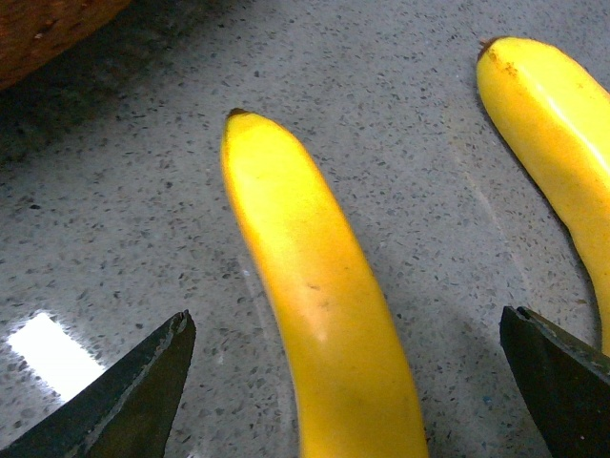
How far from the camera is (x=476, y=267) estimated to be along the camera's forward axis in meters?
0.155

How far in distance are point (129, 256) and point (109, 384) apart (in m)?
0.072

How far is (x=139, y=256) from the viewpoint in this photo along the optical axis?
136 mm

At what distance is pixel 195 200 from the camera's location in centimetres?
14.7

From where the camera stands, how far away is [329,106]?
0.175 m

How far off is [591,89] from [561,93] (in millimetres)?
11

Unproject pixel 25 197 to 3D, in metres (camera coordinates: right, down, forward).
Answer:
(-0.103, -0.013, 0.138)

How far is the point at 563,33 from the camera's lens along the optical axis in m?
0.225

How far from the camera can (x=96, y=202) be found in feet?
0.462

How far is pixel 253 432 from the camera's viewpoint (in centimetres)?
12.1

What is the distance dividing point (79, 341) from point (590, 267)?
19.7 centimetres

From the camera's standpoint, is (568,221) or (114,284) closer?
(114,284)

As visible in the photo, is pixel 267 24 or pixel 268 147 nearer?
pixel 268 147

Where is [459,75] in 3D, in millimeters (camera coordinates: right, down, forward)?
(81, -82, 197)

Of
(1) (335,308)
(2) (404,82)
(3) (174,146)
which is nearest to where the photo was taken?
(1) (335,308)

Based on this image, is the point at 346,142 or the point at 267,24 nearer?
the point at 346,142

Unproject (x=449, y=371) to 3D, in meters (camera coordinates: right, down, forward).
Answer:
(0.052, 0.050, 0.137)

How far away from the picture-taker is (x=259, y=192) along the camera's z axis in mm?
116

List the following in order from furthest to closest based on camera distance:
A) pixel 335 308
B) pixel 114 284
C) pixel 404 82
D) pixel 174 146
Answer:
1. pixel 404 82
2. pixel 174 146
3. pixel 114 284
4. pixel 335 308

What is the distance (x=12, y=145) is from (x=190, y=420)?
123 mm

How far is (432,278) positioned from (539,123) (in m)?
0.081

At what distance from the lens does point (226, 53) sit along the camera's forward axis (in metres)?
0.178

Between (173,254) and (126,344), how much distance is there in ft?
0.112
